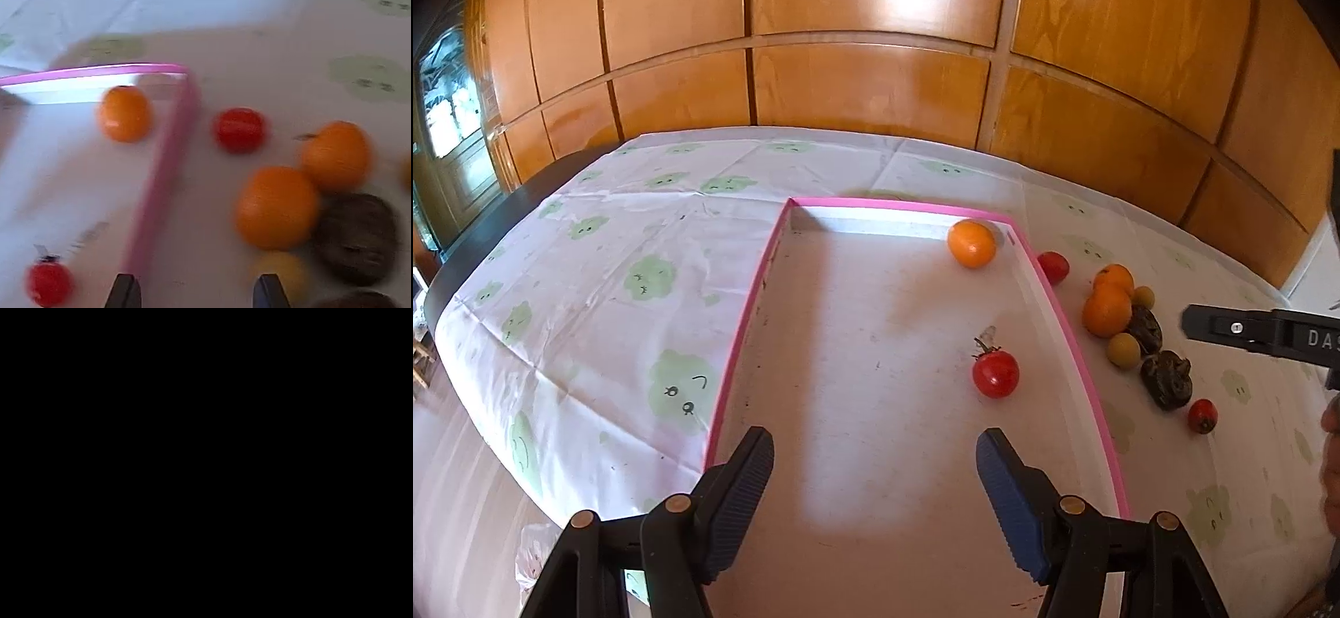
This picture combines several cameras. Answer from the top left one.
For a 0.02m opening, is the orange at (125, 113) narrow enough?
no
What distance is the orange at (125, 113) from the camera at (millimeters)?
244mm
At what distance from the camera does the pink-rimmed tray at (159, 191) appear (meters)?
0.214m
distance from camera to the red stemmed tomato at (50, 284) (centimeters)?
19.8cm
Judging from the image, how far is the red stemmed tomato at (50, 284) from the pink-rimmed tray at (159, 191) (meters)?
0.076m
